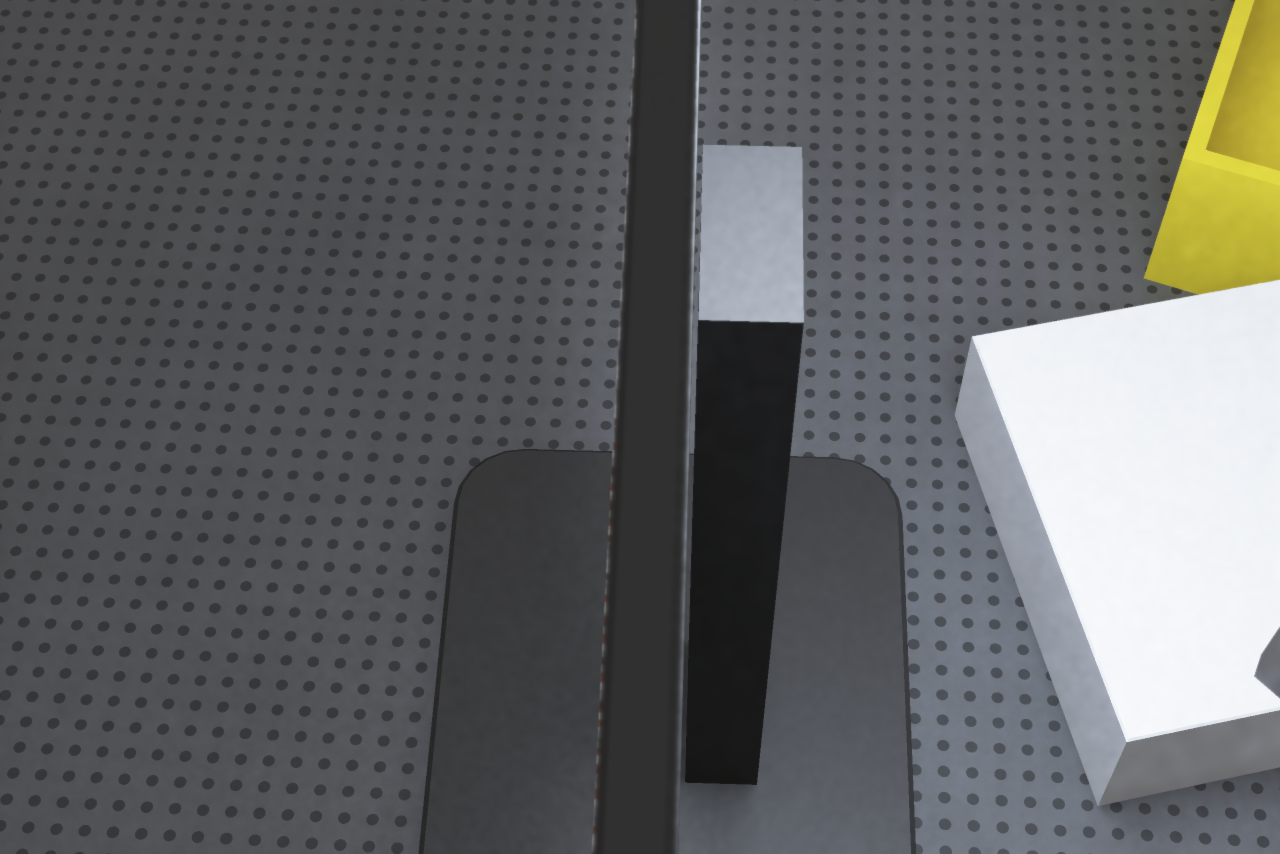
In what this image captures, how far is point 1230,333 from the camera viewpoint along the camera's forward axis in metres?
0.761

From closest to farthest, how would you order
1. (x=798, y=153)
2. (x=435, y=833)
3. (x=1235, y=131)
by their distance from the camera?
(x=798, y=153) → (x=435, y=833) → (x=1235, y=131)

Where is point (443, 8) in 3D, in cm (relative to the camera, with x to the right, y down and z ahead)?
(-9.0, -19.1, 93.2)

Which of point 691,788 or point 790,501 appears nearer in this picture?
point 691,788

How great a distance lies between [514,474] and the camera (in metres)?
0.781

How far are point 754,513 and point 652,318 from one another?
0.325 metres

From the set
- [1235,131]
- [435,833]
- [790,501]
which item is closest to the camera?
[435,833]

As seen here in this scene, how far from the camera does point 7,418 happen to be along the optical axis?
0.809 m

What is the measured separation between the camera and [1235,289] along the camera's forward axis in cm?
77.2

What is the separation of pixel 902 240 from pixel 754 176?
35.5cm

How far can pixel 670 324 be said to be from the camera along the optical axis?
23.7 cm

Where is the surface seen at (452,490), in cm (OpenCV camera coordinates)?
(-7.2, 2.5, 78.9)

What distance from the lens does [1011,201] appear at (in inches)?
34.14

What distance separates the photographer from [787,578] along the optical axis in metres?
0.756

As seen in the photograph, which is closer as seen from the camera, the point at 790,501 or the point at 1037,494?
the point at 1037,494

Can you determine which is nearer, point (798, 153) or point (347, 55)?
point (798, 153)

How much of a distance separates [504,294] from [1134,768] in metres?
0.318

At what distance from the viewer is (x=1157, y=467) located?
2.391 ft

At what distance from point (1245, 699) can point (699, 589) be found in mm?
206

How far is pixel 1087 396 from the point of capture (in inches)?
29.36

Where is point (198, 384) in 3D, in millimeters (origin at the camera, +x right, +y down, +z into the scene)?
(-177, -17, 818)

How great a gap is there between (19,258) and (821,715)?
38.9 centimetres

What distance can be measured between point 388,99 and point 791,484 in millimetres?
267
